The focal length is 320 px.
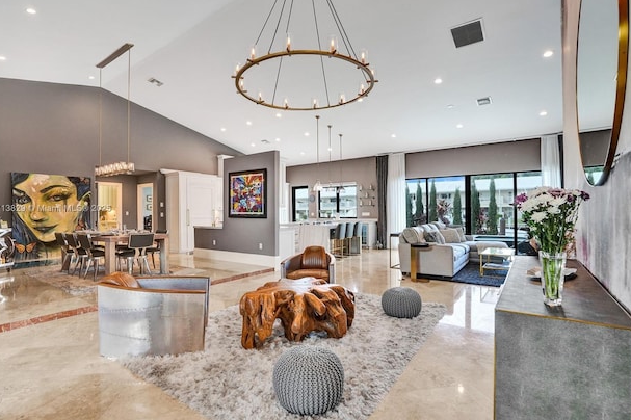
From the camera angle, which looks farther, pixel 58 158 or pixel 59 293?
pixel 58 158

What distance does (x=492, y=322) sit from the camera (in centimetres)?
359

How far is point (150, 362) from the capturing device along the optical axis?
2.65 m

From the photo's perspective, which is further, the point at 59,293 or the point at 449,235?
the point at 449,235

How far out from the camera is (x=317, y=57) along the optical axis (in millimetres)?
5880

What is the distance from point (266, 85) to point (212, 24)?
1.71 meters

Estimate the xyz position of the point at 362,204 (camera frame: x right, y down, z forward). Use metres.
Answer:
(1.64, -0.20, 11.38)

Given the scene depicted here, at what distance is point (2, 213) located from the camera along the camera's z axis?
681 centimetres

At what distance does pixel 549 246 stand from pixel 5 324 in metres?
4.98

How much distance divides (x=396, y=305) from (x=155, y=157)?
8.38m

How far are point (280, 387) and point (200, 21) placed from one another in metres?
5.70

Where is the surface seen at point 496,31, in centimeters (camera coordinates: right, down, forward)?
(266, -262, 478)

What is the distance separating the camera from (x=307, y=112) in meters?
8.05

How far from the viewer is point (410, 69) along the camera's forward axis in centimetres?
590

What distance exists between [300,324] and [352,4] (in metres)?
4.36

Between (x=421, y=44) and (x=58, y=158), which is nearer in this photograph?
(x=421, y=44)

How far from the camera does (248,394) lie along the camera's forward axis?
7.20ft

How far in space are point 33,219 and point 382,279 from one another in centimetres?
777

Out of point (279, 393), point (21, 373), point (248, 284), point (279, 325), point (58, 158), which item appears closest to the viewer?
point (279, 393)

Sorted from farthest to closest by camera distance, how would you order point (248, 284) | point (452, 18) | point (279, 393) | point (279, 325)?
1. point (248, 284)
2. point (452, 18)
3. point (279, 325)
4. point (279, 393)

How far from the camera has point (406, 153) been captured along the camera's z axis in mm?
10423

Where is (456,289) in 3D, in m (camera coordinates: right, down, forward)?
(2.20, 1.24, 5.06)

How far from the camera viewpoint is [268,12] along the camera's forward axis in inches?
198
